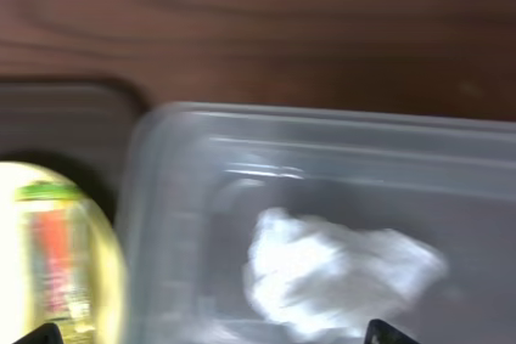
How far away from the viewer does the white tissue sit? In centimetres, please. 22.1 cm
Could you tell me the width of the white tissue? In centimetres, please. 6.2 cm
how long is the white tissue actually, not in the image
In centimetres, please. 9.9 cm
